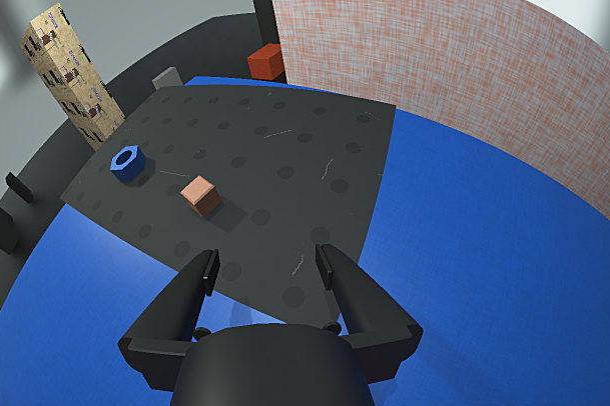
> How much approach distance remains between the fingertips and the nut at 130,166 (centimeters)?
Approx. 13.9 cm.
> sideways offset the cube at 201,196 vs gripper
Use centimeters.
5.2 cm to the left.
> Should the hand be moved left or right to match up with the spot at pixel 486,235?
Right.
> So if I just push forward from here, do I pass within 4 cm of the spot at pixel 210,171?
No.
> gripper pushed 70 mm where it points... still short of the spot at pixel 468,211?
No.
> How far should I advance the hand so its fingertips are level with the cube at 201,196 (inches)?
Approx. 2.7 in.
